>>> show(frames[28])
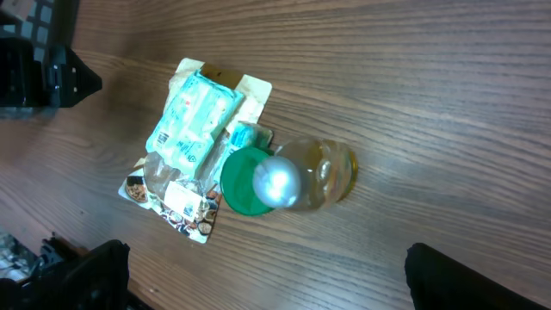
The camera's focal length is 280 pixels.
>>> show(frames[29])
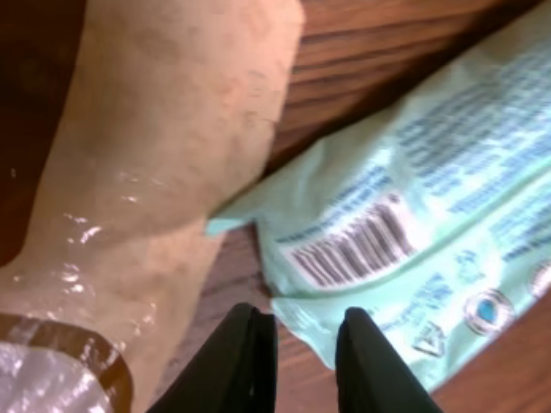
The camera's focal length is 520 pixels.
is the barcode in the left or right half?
right
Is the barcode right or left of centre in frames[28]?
left
